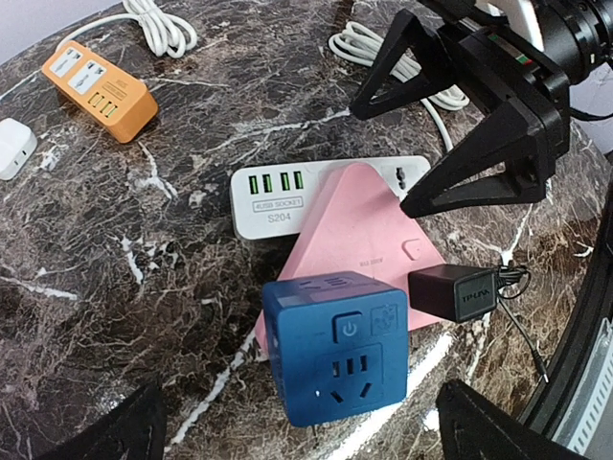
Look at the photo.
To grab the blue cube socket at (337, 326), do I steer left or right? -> Right
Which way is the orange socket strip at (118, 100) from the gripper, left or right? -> Left
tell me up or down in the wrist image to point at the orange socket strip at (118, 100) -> Up
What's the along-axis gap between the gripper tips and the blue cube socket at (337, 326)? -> 40 millimetres
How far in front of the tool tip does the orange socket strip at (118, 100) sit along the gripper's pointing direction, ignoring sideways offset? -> 204 millimetres
